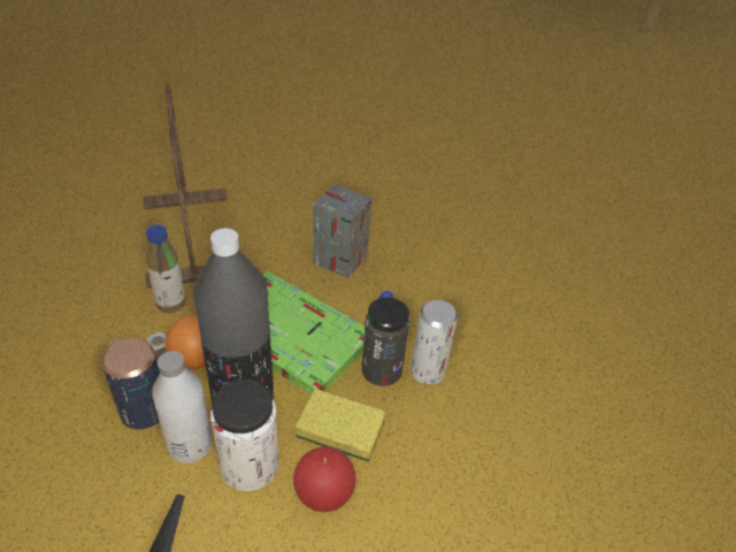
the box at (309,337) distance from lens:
1.011 m
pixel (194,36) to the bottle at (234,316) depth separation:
1.084 m
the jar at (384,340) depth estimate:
0.903 m
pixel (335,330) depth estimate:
1.025 m
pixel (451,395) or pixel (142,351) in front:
pixel (142,351)
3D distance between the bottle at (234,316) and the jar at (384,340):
0.235 m
